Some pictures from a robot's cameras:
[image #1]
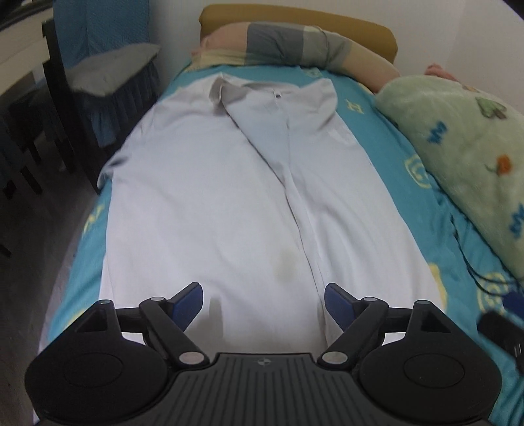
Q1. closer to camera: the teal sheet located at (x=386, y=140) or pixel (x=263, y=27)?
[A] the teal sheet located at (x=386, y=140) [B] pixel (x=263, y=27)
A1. A

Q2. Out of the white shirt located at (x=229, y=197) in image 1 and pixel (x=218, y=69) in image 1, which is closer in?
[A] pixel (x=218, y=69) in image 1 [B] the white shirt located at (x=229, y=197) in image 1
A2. B

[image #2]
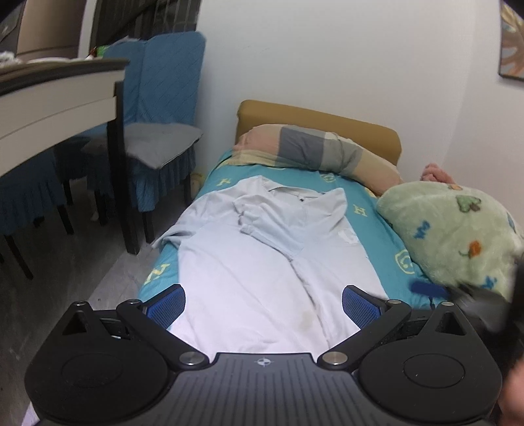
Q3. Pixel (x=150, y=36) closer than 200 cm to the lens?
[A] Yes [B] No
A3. A

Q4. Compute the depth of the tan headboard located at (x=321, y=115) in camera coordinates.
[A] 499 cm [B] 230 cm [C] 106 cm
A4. C

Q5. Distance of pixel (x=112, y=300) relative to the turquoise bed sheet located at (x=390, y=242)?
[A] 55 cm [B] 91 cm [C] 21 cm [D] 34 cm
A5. B

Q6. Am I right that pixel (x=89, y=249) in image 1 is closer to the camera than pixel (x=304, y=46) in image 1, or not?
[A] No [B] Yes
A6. B

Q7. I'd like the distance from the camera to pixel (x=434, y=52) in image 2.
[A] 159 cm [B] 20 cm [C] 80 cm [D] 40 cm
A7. C

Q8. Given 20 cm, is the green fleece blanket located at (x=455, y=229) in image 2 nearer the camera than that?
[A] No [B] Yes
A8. A

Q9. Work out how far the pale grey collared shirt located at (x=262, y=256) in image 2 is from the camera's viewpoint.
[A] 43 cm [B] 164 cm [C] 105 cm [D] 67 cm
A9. A

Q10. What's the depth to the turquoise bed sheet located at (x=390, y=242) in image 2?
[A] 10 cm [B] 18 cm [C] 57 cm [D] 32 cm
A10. C

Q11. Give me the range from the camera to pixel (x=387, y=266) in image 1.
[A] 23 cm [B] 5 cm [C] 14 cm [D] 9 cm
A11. A

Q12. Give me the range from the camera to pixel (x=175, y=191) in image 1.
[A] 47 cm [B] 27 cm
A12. B

